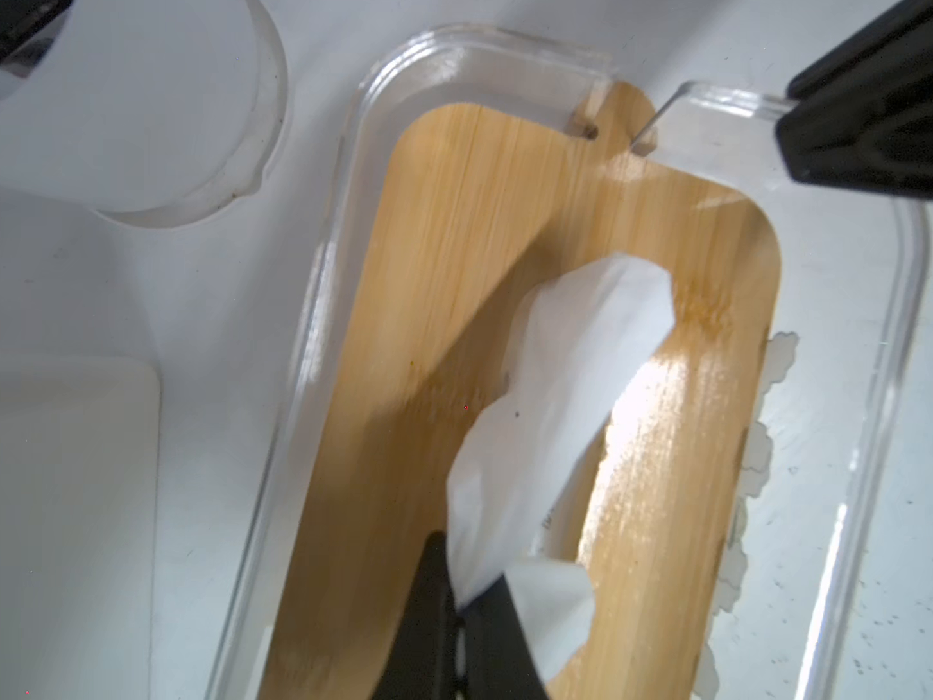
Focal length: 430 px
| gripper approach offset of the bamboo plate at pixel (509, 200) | 1.8 in |
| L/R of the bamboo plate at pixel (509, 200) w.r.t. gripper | Right |
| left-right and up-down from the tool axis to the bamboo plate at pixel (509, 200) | Right by 0.4 in, up by 2.4 in |
